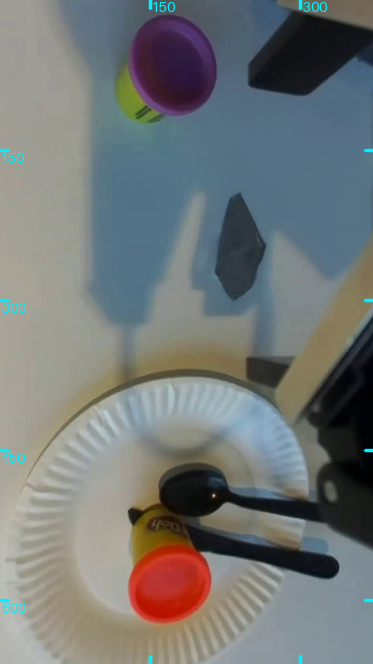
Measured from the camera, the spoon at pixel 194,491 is 35.7 cm away.
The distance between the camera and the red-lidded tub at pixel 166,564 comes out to 30.9 cm.
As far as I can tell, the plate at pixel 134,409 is 33.4 cm from the camera.
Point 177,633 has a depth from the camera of 36.6 cm.
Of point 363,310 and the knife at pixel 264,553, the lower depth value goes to point 363,310.
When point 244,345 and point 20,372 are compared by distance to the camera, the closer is point 20,372.
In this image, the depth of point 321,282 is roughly 39.3 cm.
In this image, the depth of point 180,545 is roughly 31.4 cm.
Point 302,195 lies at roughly 37.2 cm from the camera.
